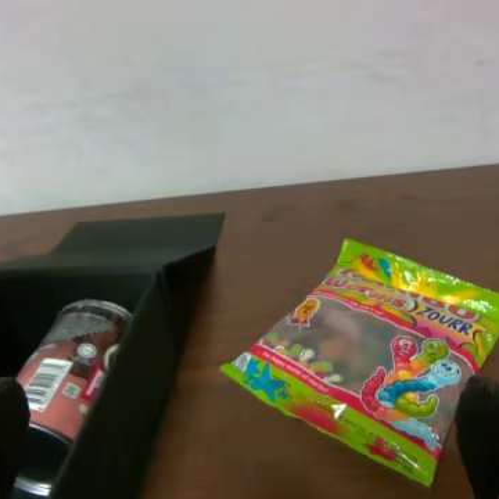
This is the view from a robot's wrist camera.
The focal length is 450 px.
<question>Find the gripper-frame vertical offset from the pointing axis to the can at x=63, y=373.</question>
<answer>110 mm down.</answer>
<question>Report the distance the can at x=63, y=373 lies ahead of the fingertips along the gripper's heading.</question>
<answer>141 mm.</answer>
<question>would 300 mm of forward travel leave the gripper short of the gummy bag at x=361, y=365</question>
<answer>No.</answer>
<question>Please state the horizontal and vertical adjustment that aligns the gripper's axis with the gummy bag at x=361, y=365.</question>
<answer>79 mm to the right, 117 mm down.</answer>
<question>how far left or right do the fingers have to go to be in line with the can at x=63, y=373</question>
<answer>104 mm to the left.</answer>
